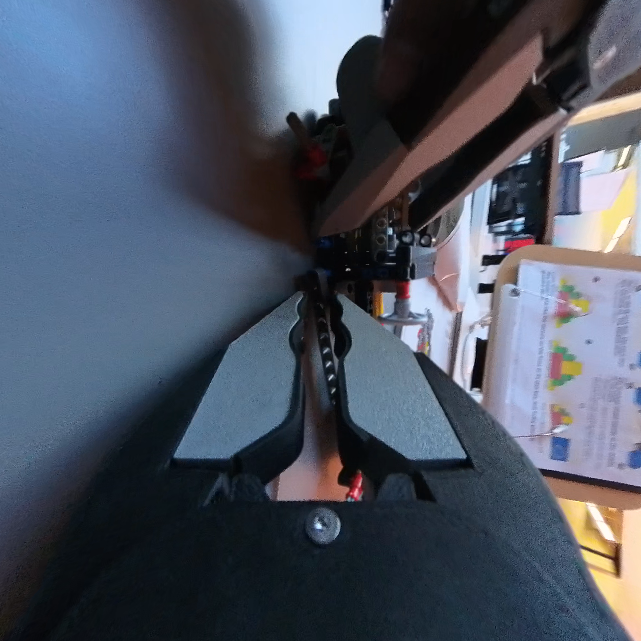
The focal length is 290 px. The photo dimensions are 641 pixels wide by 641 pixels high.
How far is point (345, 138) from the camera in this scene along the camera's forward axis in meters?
0.137

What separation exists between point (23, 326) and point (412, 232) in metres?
0.141

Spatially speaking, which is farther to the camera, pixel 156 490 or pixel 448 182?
pixel 448 182

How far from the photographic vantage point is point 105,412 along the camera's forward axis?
0.085 meters

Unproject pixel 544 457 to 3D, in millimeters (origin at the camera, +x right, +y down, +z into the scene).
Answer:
(304, 185, 397)

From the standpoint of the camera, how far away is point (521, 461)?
64 millimetres

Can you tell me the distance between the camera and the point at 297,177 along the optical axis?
0.473ft

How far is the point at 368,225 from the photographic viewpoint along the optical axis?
0.480 ft

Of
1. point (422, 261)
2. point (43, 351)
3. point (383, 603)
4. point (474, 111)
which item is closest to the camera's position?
point (383, 603)

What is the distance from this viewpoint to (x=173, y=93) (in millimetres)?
95

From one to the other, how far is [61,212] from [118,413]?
0.187 ft

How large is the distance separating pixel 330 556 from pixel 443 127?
0.119m

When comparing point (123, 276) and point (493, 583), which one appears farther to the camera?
point (123, 276)

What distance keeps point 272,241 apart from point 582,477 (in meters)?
0.516

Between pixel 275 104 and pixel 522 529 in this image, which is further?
pixel 275 104

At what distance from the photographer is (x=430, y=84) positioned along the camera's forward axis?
3.49 inches

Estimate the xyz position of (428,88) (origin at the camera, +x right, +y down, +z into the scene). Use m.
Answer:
(0.033, -0.070, 0.089)

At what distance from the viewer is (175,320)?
10.0 cm

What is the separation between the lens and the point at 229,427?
70mm

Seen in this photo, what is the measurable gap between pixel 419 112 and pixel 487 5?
0.025 meters

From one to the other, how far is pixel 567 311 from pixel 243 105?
476mm

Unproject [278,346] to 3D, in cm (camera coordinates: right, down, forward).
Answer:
(-1.4, 0.8, 9.8)

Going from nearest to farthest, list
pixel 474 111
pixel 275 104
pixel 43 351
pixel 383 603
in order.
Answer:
pixel 383 603 → pixel 43 351 → pixel 474 111 → pixel 275 104
